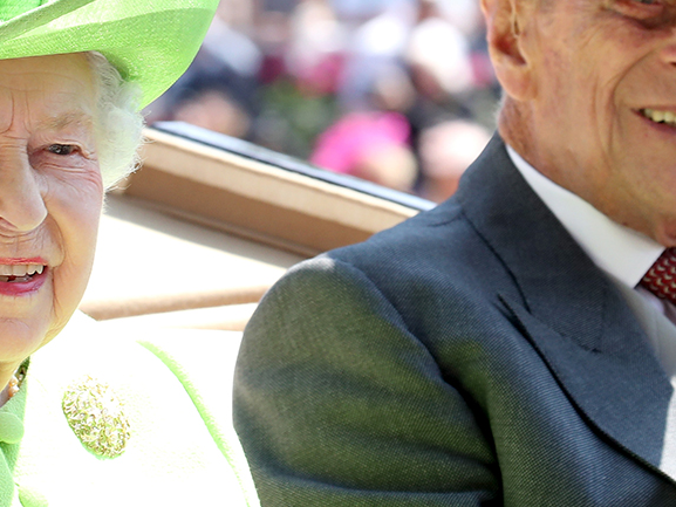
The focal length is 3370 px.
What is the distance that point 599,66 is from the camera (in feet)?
16.5

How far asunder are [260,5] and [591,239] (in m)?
11.6

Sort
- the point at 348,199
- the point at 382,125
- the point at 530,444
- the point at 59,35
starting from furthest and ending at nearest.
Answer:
1. the point at 382,125
2. the point at 348,199
3. the point at 530,444
4. the point at 59,35

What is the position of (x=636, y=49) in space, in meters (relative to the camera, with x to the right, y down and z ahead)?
(0.44, -0.30, 5.01)

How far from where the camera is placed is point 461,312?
179 inches

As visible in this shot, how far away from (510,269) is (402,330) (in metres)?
0.40

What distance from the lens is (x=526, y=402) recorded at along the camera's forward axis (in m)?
4.43

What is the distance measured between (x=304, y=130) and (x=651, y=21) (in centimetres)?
1012

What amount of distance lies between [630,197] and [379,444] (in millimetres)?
760

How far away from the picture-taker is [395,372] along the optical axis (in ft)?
14.6

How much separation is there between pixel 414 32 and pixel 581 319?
1109cm

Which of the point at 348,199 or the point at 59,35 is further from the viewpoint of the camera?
the point at 348,199

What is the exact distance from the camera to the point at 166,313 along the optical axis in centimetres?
586

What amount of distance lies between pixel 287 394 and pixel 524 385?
357 mm

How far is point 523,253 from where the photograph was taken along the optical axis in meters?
4.88

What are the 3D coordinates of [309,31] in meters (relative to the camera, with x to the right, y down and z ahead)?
(-0.13, -1.06, 16.03)

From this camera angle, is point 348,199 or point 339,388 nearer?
point 339,388

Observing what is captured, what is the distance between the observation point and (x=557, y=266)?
4.86 meters

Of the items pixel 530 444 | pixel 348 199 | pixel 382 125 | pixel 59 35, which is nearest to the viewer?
pixel 59 35

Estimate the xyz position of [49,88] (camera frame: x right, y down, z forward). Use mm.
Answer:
(-317, -181, 3689)

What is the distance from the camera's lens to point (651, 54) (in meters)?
5.02

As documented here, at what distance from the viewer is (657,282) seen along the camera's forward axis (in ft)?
16.6

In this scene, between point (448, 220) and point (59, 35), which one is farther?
point (448, 220)
